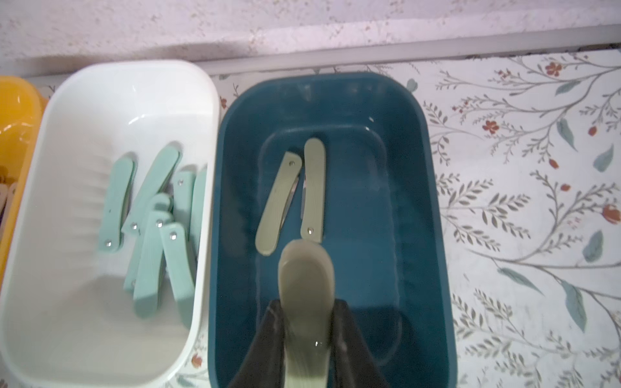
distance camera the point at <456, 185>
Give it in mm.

222 mm

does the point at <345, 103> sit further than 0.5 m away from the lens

no

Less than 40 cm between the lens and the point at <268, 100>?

yes

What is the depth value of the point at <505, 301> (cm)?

20.1 cm

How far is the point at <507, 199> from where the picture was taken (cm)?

21.6 cm

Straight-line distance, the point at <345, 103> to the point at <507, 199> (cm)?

18.4 cm

